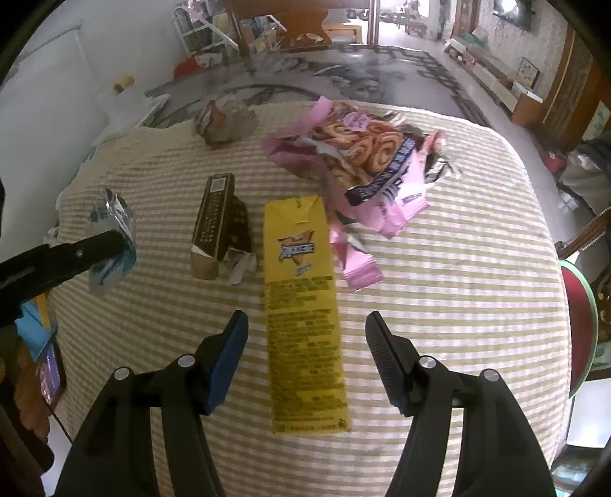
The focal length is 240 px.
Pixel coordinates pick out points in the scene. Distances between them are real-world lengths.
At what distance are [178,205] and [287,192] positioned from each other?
125 millimetres

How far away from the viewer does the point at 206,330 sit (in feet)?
0.557

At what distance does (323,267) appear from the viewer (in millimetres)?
117

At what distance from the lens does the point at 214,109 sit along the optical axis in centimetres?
21.5

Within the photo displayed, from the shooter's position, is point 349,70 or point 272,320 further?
point 349,70

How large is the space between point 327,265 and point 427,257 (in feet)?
0.331

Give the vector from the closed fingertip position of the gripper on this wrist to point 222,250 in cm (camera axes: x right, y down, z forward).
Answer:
(-5.6, -4.1, 1.8)

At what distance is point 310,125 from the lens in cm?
16.8

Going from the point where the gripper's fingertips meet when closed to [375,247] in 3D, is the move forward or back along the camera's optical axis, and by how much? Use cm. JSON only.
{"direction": "forward", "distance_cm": 5.0}

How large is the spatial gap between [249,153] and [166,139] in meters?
0.183

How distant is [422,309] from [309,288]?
0.096 meters

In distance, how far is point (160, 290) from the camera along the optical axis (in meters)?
0.190

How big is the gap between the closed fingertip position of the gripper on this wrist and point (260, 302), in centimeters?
5.7

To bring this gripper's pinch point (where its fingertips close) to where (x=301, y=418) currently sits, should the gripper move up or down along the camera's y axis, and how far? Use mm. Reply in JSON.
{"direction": "down", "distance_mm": 36}

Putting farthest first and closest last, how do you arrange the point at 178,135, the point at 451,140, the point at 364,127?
1. the point at 178,135
2. the point at 451,140
3. the point at 364,127

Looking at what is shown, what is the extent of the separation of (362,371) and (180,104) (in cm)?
54.1

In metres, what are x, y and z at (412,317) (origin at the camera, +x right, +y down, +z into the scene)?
(0.077, 0.043, 0.154)

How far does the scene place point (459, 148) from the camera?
21.2cm

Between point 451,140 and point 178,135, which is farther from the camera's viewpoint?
point 178,135

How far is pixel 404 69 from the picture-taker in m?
0.315

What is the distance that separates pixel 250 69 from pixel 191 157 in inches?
12.02

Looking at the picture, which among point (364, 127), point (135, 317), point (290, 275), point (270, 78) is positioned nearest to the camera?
point (290, 275)

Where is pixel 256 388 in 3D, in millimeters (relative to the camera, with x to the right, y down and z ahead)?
(-36, 95, 148)

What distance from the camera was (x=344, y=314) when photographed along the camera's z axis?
0.162 meters

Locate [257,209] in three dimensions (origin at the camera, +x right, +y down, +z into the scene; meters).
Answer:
(-0.044, -0.044, 0.209)

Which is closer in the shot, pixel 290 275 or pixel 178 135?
pixel 290 275

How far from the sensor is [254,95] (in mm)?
313
